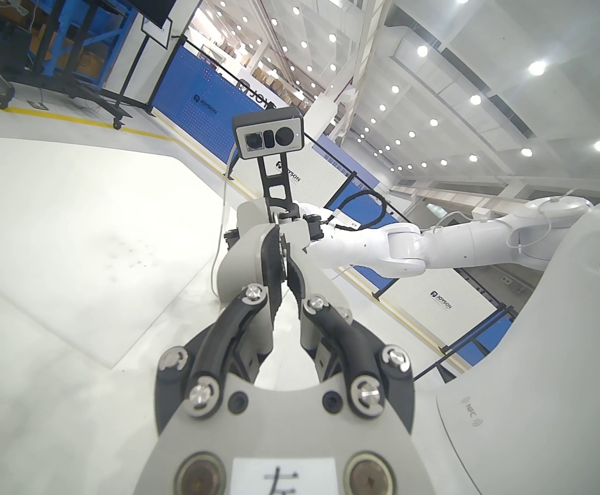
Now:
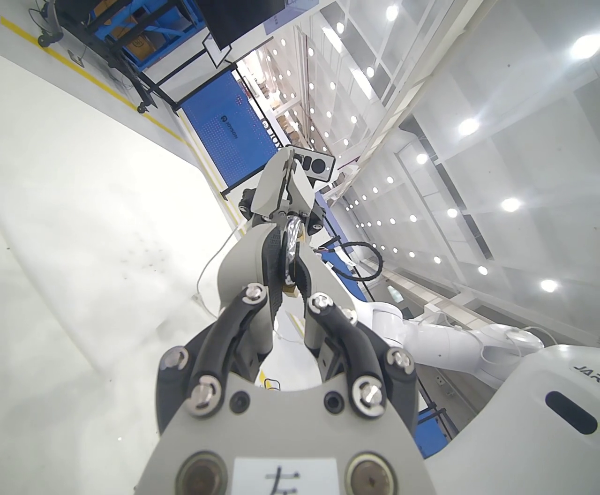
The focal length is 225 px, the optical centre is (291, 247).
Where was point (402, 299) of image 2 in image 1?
[446, 213]
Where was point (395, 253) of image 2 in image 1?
[425, 167]
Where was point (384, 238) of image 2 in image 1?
[408, 157]
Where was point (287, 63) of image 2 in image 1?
[239, 9]
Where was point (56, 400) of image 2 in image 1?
[65, 403]
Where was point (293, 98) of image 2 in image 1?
[260, 44]
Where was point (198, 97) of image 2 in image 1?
[164, 87]
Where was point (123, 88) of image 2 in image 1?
[93, 113]
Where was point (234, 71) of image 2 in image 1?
[187, 44]
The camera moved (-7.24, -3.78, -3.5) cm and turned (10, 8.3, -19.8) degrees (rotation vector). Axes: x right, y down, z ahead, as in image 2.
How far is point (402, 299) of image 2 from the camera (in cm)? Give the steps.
Match in image 1: (446, 213)
Lens distortion: small
Without the rotation = (446, 213) rotated by (-10, -8.3, 19.8) degrees = (399, 298)
Shift in x = 399 − 402 = -3 px, too small to triangulate
Depth by eye ≈ 651.1 cm
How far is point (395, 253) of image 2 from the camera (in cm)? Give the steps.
Match in image 1: (425, 167)
Lens distortion: small
Without the rotation = (425, 167) rotated by (-10, -8.3, 19.8) degrees = (392, 252)
Shift in x = 392 − 395 = -3 px, too small to triangulate
Depth by eye ≈ 709.1 cm
